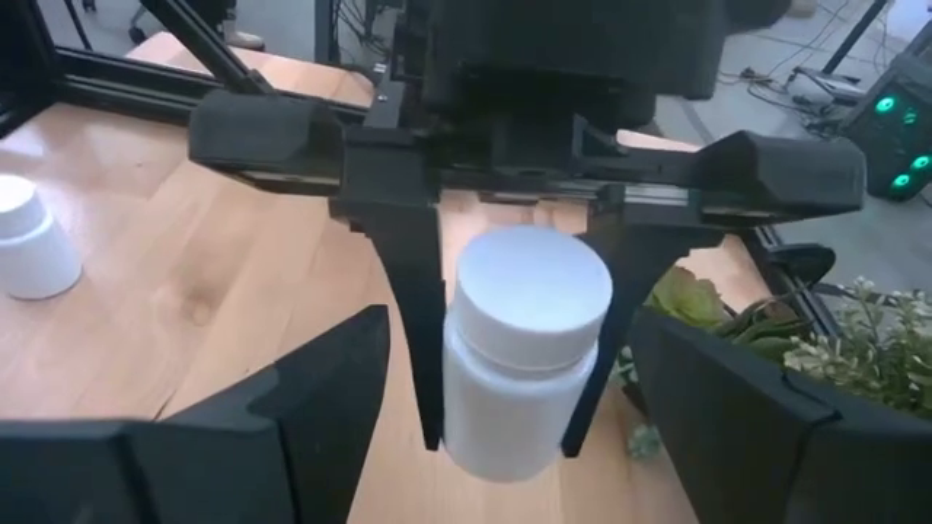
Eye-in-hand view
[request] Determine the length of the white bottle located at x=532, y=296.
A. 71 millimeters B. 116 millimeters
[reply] A
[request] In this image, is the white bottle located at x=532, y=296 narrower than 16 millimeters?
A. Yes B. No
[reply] B
